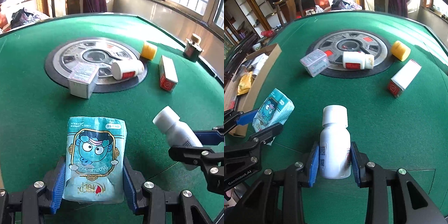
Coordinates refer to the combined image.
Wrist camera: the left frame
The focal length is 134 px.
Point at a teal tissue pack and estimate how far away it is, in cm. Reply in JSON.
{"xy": [96, 158], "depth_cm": 10.7}
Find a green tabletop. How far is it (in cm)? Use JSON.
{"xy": [25, 99], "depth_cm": 20.8}
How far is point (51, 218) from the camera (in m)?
0.13
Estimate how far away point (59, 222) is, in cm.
12.4
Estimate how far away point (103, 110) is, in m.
0.20
